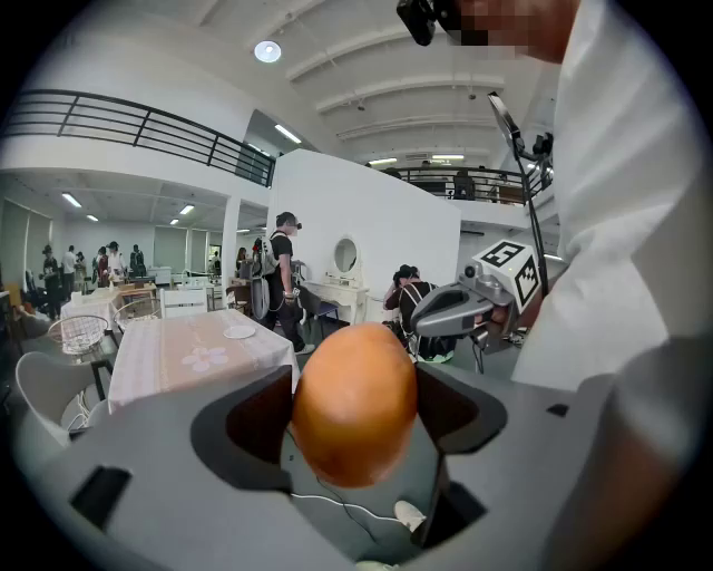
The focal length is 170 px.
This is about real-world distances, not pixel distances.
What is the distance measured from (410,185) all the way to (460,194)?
2444mm

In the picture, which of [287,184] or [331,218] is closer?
[331,218]

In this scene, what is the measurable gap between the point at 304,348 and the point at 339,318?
3.386 ft

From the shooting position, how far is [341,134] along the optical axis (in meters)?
5.215

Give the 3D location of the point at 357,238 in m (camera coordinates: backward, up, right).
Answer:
(-2.769, 0.786, 0.006)

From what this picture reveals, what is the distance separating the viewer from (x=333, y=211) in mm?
2924

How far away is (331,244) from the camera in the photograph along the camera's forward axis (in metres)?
2.978

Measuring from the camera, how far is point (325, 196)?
2.976 meters

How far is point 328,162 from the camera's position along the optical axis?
2895 mm

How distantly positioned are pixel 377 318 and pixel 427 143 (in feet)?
24.012

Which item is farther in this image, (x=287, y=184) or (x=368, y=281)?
(x=287, y=184)

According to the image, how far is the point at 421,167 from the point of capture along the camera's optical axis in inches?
139.54

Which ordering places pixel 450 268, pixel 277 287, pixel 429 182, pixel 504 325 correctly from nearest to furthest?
pixel 504 325 < pixel 277 287 < pixel 450 268 < pixel 429 182

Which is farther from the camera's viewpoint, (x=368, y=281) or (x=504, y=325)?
(x=368, y=281)

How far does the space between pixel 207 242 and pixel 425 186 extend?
8535mm

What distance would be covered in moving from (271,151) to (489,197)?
7.062m

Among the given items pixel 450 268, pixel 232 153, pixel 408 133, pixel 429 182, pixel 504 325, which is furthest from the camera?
pixel 408 133

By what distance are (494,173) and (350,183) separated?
356.9cm

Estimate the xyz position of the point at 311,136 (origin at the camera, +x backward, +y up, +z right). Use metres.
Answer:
(-4.426, 4.935, -1.507)

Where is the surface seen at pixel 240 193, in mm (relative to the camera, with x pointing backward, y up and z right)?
(-2954, 1980, -2526)

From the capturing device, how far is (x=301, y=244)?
3.257 meters

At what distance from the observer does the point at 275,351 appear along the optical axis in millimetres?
626

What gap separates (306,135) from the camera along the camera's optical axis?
4.264 metres
